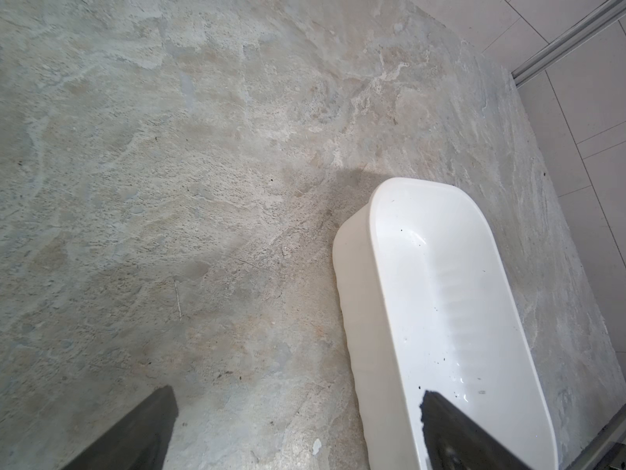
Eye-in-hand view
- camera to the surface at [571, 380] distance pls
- 438 millimetres.
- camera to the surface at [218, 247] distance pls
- 189 millimetres.
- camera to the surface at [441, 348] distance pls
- 281 millimetres.
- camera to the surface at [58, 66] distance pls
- 166 millimetres.
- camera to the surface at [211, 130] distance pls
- 210 millimetres.
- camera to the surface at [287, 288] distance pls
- 208 millimetres.
